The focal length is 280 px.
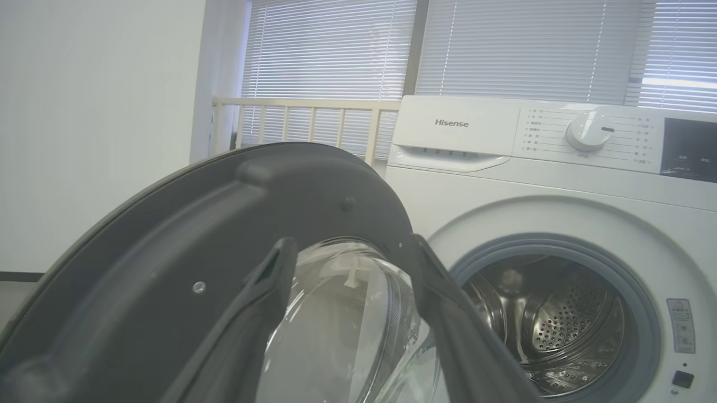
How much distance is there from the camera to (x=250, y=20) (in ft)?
4.005

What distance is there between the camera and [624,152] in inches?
13.81

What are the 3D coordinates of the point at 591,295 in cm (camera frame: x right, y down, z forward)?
(33.7, 13.7, 38.9)

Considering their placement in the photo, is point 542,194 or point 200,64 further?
point 200,64

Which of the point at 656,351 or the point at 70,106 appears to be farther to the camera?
the point at 70,106

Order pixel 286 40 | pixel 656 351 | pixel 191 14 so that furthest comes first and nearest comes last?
pixel 286 40 > pixel 191 14 > pixel 656 351

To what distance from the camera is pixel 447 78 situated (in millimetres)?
974

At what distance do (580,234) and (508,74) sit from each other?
29.85 inches

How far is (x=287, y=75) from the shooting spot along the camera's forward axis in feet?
3.900

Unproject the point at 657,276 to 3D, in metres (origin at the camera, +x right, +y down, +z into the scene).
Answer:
(0.395, 0.100, 0.345)

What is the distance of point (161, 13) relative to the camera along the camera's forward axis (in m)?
0.987

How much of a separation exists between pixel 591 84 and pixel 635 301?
31.09 inches

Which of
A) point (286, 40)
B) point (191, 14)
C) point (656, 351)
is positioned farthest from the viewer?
point (286, 40)

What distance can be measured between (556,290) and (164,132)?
4.157 feet

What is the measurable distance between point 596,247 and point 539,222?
0.250 ft

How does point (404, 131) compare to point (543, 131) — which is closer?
point (543, 131)

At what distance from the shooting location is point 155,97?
40.06 inches

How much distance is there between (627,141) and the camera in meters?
0.350

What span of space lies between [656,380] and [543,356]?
0.142 meters

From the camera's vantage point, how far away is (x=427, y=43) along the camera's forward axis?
3.122ft

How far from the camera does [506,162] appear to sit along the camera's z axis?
0.405 meters

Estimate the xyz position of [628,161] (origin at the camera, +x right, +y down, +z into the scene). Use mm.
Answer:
(358, -53, 349)

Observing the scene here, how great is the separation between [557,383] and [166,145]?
1.302m
